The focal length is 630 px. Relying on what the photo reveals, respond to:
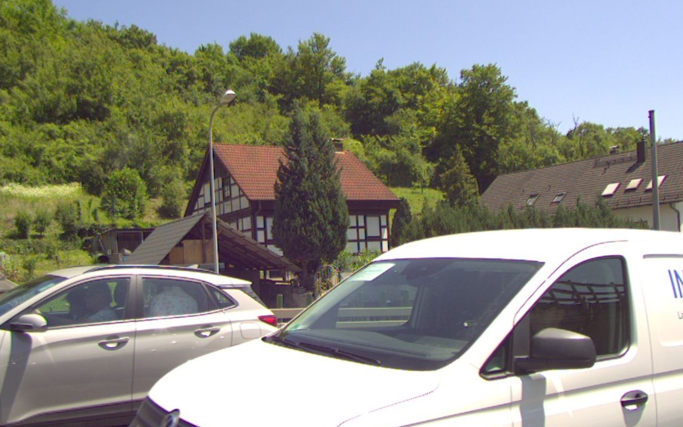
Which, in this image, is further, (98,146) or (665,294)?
(98,146)

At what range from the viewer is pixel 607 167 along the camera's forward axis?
51177mm

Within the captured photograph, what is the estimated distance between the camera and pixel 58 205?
3833cm

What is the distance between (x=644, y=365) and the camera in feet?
11.7

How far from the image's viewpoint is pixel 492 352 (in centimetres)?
352

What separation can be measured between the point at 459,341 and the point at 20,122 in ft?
185

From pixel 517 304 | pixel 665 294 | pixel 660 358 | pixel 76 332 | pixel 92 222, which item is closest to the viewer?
pixel 660 358

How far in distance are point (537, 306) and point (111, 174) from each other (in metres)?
42.7

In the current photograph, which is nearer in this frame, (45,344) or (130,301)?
(45,344)

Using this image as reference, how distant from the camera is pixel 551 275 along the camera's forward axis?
5.15 meters

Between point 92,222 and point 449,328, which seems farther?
point 92,222

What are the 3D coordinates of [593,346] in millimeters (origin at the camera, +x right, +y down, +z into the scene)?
(1298, 673, 3430)

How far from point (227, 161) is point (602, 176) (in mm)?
29105

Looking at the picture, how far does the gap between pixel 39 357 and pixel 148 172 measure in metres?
47.5

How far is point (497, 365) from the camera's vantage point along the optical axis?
329cm

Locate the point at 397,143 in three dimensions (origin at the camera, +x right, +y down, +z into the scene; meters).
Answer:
(6.03, -7.43, 72.94)

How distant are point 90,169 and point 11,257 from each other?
2204 cm

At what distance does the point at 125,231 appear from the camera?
33.2 meters

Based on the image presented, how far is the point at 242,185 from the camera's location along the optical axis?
3501 cm

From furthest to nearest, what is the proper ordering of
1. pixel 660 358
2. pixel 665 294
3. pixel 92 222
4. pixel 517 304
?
pixel 92 222 > pixel 517 304 > pixel 665 294 > pixel 660 358

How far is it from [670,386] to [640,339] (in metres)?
0.32

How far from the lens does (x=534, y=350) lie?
11.3 ft

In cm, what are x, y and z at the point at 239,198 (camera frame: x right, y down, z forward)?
(-590, -85, 3594)
